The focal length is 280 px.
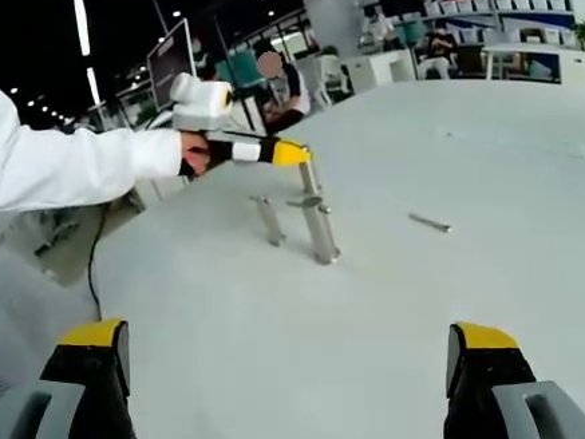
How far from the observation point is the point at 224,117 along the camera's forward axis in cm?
34.8

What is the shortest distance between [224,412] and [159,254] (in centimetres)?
28.4

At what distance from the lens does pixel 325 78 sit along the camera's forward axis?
3.300m

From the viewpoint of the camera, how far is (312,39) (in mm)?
5046

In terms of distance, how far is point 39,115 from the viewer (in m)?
3.227

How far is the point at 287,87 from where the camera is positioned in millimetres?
2346

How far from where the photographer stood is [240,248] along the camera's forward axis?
0.343 meters

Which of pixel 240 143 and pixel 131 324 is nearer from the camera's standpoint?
pixel 131 324

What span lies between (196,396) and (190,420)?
0.86 inches

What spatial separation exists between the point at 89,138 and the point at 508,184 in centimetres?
50.7

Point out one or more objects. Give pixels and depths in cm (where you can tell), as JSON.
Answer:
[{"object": "loose cotter pin", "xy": [430, 224], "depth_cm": 27.0}, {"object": "white sleeve", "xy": [30, 163]}]

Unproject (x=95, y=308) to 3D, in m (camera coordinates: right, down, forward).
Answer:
(-0.271, 0.130, 0.313)

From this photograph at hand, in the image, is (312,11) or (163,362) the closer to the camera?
(163,362)

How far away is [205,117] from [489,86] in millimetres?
849

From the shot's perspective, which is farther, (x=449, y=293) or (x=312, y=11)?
(x=312, y=11)

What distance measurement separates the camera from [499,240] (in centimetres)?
21.4

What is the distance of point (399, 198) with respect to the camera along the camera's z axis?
328 millimetres

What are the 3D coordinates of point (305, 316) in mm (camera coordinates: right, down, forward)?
(12, 80, 225)
